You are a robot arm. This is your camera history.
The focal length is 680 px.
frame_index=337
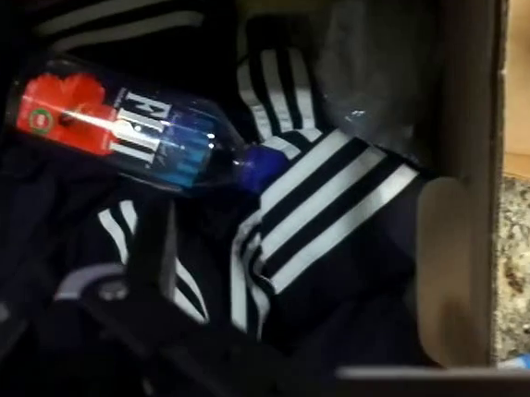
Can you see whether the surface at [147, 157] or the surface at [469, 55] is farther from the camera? the surface at [147, 157]
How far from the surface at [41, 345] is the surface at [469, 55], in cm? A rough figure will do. 27 cm
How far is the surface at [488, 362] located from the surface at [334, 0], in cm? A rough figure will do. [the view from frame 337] 24 cm
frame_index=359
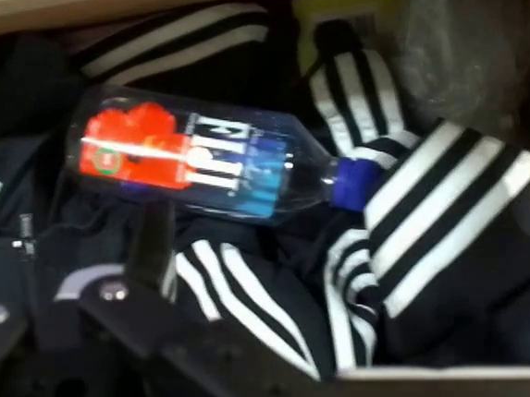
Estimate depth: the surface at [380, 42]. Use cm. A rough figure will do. 42 cm
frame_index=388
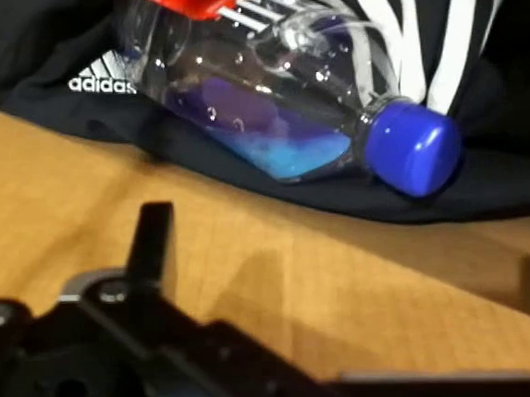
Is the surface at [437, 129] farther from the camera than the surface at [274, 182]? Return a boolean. false
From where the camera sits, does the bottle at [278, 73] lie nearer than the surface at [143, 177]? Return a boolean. true
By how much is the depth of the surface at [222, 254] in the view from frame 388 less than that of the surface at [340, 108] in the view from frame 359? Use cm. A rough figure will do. 17 cm
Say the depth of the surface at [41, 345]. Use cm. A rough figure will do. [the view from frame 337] 11 cm
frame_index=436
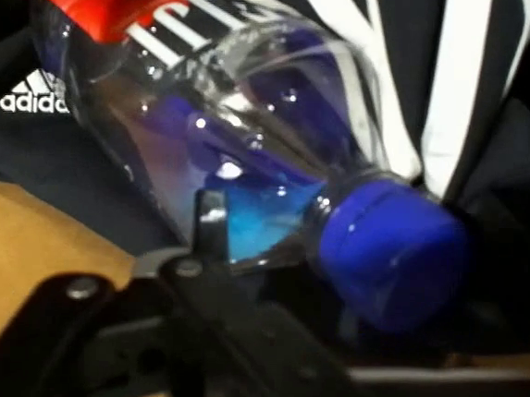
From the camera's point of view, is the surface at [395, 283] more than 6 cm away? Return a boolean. true
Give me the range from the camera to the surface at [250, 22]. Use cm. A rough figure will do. 18 cm
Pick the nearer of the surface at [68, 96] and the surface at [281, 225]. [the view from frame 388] the surface at [281, 225]
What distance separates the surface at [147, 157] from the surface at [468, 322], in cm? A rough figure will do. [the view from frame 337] 20 cm
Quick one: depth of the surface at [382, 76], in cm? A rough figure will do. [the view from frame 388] 25 cm
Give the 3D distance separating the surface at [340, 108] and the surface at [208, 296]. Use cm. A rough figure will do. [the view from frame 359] 14 cm
